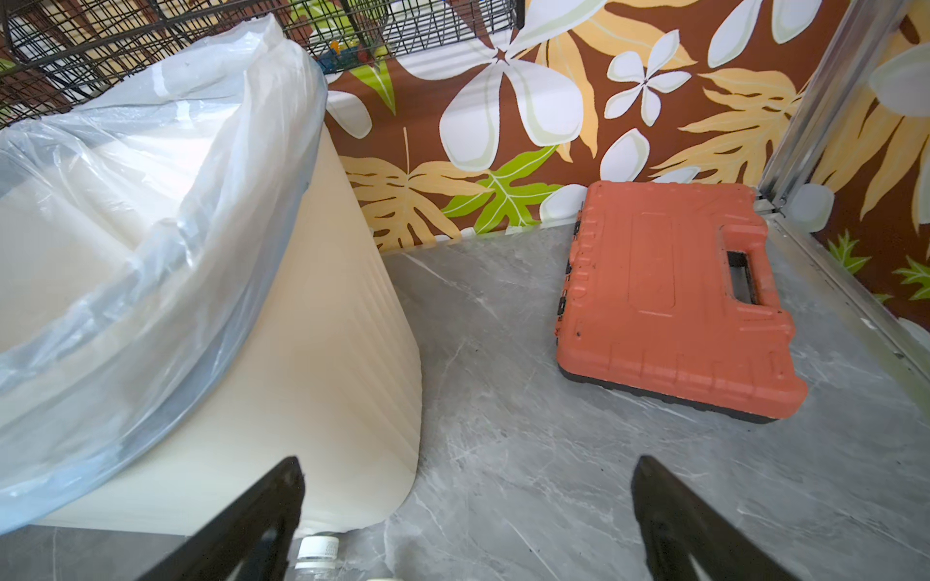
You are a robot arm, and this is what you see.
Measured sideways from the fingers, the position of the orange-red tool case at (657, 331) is 7.0 in right.
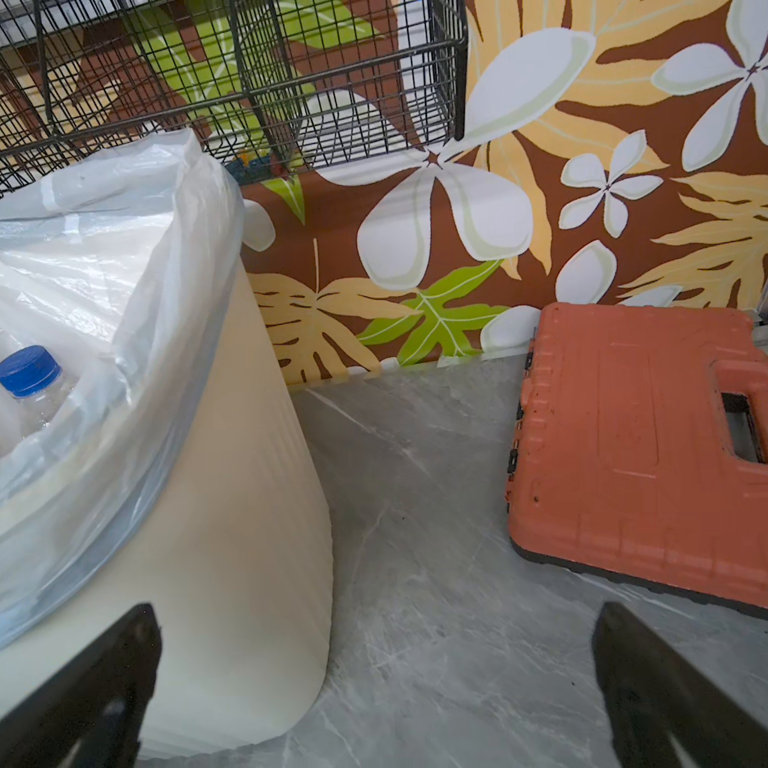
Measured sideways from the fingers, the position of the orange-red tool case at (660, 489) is 8.2 in right.
